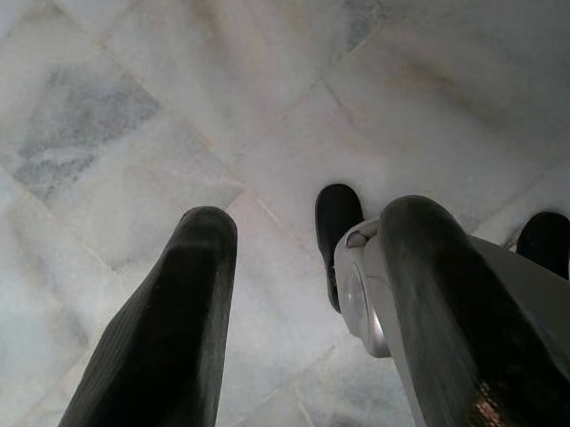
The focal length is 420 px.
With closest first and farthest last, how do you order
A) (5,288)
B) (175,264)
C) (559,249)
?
1. (175,264)
2. (559,249)
3. (5,288)

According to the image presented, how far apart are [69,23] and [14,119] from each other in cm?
17.3

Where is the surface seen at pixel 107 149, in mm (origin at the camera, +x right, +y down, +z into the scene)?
(-275, -100, 642)

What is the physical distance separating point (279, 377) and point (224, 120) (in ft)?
1.346

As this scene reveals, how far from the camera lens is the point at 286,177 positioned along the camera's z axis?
0.633 metres

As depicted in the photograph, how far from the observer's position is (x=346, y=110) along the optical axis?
63.0 cm

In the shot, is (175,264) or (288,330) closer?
(175,264)

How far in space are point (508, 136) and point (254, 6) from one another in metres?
0.427

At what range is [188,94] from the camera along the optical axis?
628 mm

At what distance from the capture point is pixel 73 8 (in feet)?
2.087

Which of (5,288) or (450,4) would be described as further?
(5,288)

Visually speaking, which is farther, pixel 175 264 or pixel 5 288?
pixel 5 288

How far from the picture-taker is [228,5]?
61.7 cm

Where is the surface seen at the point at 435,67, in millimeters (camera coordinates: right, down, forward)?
(226, -219, 622)

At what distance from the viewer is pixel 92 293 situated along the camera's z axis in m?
0.671

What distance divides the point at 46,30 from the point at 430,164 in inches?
24.62

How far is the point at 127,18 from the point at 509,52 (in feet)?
1.901

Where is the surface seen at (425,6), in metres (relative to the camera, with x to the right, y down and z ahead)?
(0.208, -0.306, 0.610)

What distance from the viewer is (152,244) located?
2.148 feet

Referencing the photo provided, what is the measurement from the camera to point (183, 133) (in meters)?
0.633

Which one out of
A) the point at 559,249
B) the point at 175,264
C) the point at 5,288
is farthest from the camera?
the point at 5,288

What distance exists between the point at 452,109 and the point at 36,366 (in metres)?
0.783

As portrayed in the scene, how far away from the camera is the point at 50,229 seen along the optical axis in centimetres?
66.2
